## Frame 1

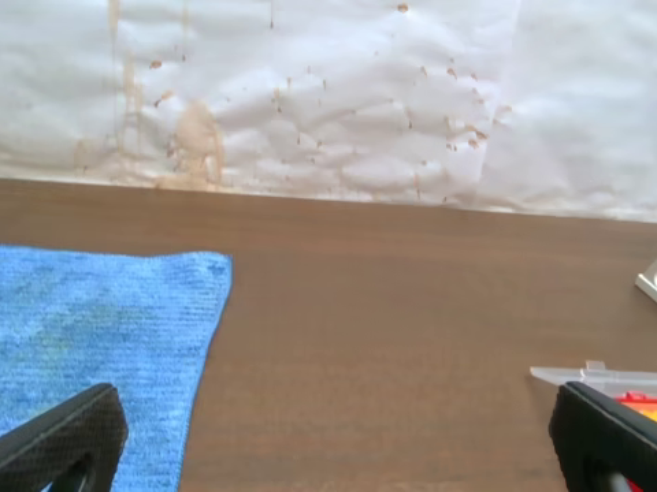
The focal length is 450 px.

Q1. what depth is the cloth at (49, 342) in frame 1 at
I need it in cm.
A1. 33.3

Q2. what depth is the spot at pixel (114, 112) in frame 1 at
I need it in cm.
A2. 56.5

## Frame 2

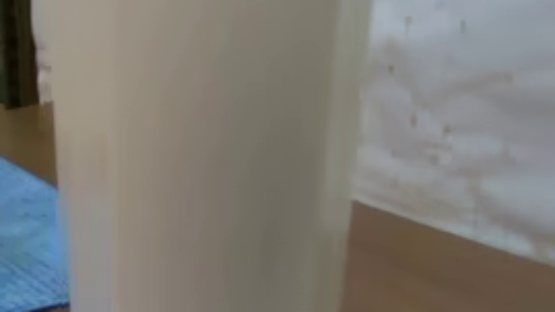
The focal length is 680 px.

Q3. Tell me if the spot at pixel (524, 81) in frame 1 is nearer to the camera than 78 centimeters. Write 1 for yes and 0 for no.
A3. 1

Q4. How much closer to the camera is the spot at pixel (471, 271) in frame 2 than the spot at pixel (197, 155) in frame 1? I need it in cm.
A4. 10.8

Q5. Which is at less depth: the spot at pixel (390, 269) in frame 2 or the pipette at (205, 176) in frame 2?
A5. pipette at (205, 176) in frame 2

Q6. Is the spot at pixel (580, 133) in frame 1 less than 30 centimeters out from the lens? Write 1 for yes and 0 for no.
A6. 0

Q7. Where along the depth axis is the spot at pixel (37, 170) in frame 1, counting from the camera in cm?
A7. 58.9

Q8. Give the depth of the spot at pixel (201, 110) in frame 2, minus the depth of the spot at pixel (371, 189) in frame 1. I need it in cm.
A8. -57.6

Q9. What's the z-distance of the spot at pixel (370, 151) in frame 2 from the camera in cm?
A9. 59.4

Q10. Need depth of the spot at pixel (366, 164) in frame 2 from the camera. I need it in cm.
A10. 60.0

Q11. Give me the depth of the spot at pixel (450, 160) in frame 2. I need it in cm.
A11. 54.5

